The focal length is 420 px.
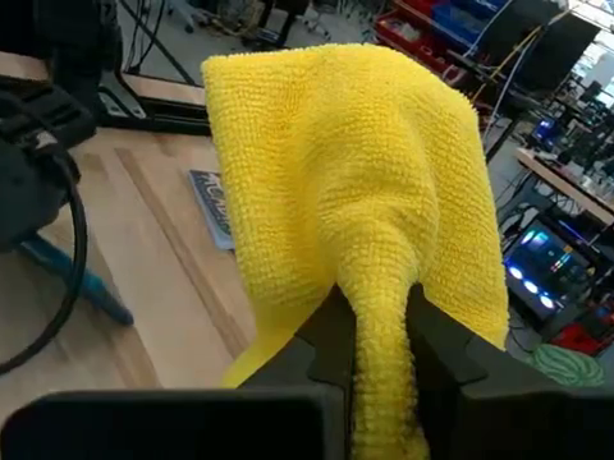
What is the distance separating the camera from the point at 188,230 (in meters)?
0.52

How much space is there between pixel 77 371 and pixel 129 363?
1.46 inches

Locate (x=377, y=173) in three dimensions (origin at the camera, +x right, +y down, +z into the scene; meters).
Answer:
(0.017, -0.013, 0.097)

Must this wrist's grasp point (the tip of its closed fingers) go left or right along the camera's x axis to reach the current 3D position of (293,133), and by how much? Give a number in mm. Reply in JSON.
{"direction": "left", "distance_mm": 21}

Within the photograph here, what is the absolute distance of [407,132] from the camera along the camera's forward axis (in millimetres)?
102

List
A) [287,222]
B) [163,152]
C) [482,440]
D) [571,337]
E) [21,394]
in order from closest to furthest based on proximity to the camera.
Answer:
[482,440] → [287,222] → [21,394] → [163,152] → [571,337]

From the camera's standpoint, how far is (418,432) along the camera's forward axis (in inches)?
2.97

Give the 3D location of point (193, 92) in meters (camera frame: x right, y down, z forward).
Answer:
(-0.226, -0.277, 0.852)

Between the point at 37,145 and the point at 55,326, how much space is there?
0.14m

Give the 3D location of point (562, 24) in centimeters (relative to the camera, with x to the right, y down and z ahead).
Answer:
(114.7, -92.3, 177.3)

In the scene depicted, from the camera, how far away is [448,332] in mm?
73

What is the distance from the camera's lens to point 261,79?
0.12m

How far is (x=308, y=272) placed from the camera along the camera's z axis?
101 millimetres

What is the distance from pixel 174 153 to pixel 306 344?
2.045ft

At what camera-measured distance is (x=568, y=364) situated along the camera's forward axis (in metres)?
0.36

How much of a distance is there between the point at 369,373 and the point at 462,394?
0.02 metres

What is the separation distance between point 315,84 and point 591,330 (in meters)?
2.40

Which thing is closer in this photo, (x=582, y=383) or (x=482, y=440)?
(x=482, y=440)

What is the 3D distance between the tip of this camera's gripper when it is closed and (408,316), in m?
0.03

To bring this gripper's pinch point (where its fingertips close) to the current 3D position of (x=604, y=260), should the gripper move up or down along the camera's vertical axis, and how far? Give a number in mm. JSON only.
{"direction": "down", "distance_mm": 135}

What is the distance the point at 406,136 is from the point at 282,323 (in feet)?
0.18

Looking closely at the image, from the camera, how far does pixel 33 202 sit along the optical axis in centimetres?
28.3

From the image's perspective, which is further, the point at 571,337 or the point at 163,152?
the point at 571,337

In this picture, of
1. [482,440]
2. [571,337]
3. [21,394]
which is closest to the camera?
[482,440]

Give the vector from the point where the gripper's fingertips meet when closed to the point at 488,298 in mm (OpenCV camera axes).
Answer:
(30, -1, -2)

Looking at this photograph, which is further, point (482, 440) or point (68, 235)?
point (68, 235)

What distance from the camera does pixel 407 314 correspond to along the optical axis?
8.3 cm
